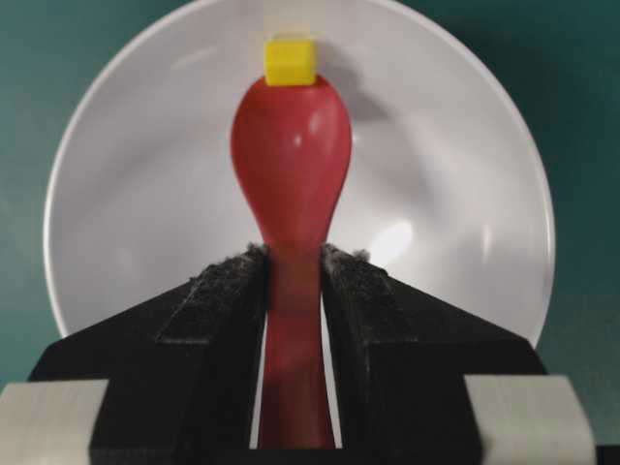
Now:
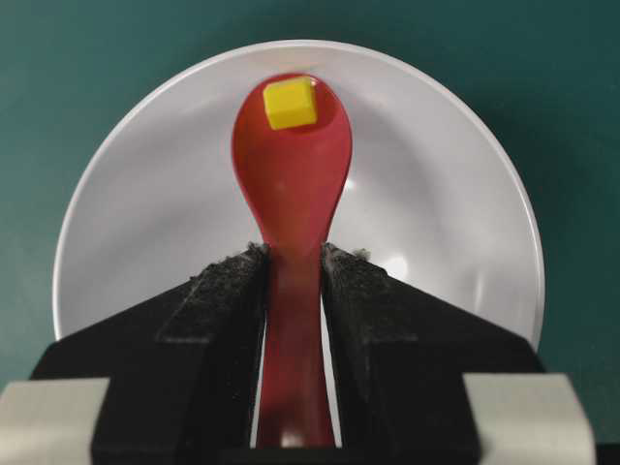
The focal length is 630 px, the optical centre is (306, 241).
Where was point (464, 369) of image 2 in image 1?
on the gripper
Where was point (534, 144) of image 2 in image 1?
[541, 78]
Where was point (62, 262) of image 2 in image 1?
[54, 238]
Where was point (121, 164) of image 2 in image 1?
[105, 128]
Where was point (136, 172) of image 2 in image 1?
[121, 135]
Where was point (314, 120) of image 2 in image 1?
[309, 80]
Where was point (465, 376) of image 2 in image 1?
on the gripper
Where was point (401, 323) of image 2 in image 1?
on the gripper
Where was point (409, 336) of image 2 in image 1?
on the gripper
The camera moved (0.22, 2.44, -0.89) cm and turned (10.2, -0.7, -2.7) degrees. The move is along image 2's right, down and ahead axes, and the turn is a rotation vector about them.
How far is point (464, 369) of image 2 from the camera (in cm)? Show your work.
Match in image 1: it moves with the camera, so can't triangulate
Depth: about 7.9 cm
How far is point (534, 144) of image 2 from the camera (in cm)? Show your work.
Match in image 1: (541, 78)
Lens distortion: small
Corrected for the turn = (541, 78) rotated by (-10.2, 0.7, 2.7) degrees = (548, 204)
Shift in y = 204 - 144 = 60 px
Pixels from centre = 204 - 241 = -37 px
Depth = (focal length * move down - pixels from centre * move ahead) / shift = (630 * 2.44 - (-37) * (-0.89)) / 60 = (1537.2 - 32.93) / 60 = 1504.27 / 60 = 25.1 cm
